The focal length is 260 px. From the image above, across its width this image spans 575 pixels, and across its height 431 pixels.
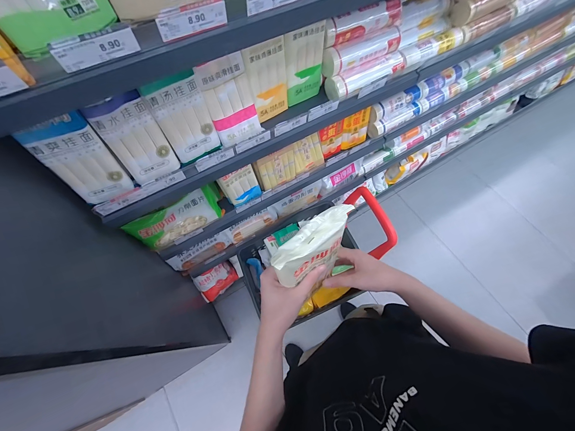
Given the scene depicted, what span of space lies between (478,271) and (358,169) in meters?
1.070

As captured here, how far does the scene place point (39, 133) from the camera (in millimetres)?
443

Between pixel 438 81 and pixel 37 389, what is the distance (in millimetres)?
2113

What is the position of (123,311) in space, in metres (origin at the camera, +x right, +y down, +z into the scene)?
(-0.361, 0.211, 0.563)

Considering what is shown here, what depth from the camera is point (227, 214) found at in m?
1.077

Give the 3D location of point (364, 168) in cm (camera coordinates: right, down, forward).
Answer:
(40.5, -24.5, 133.6)

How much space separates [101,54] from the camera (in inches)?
13.83

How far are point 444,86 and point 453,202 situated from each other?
85.9cm

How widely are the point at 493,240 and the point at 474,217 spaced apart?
0.589ft

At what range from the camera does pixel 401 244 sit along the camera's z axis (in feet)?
6.296

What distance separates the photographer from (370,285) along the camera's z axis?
0.452 m

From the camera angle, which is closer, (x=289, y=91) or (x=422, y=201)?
(x=289, y=91)

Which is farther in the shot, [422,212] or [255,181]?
[422,212]

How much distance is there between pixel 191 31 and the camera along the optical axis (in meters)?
0.388

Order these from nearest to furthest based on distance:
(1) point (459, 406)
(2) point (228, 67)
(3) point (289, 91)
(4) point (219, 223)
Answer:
(1) point (459, 406), (2) point (228, 67), (3) point (289, 91), (4) point (219, 223)

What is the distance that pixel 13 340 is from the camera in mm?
322

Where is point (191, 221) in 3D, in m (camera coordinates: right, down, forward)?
(-0.320, 0.019, 0.856)

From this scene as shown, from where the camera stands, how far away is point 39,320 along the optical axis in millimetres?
370

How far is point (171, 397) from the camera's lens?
1.345 metres

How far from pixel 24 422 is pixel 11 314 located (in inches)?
46.61

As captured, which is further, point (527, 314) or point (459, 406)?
point (527, 314)

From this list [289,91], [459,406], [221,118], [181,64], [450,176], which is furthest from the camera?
[450,176]

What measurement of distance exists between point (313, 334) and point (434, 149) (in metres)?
1.420
